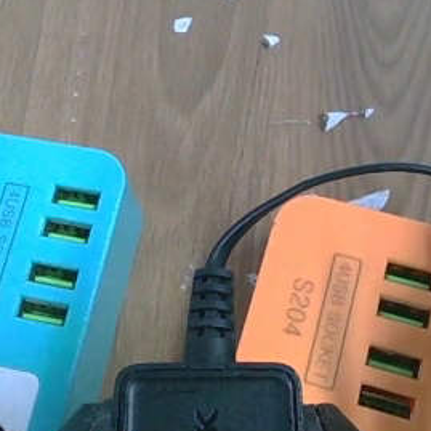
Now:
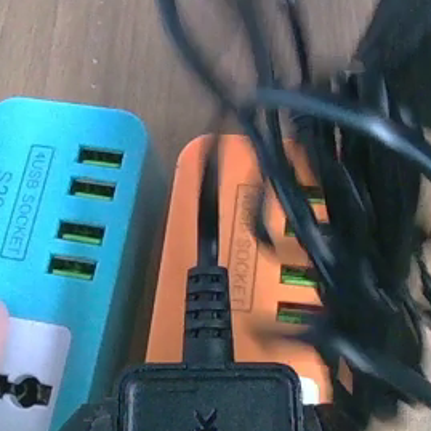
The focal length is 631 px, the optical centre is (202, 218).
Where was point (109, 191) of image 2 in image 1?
[84, 233]
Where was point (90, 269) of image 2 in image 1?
[61, 314]
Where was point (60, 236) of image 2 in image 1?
[31, 278]
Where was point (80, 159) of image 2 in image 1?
[56, 199]
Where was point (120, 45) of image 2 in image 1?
[102, 79]
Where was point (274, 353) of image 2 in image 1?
hidden
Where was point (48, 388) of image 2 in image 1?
out of view
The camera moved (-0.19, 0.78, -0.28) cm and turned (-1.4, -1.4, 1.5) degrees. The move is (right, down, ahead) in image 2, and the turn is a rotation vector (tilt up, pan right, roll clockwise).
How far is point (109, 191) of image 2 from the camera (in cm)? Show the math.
Match in image 1: (84, 233)
Lens distortion: small
With the camera's turn undone = (84, 233) rotated by (1.4, 1.4, -1.5) degrees = (100, 220)
Disparity in y = 220 - 191 = 29 px
Pixels from centre = 220 - 218 = 2 px
Depth = (focal length * move down - pixels from centre * move ahead) / disparity = (631 * 0.78 - 2 * (-0.28)) / 29 = (492.18 - (-0.56)) / 29 = 492.74 / 29 = 17.0 cm
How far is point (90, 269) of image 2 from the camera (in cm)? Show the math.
Match in image 1: (61, 314)
Lens distortion: small
With the camera's turn undone = (61, 314) rotated by (1.4, 1.4, -1.5) degrees = (80, 301)
Disparity in y = 301 - 269 = 32 px
Pixels from centre = 301 - 218 = 83 px
Depth = (focal length * move down - pixels from centre * move ahead) / disparity = (631 * 0.78 - 83 * (-0.28)) / 32 = (492.18 - (-23.24)) / 32 = 515.42 / 32 = 16.1 cm
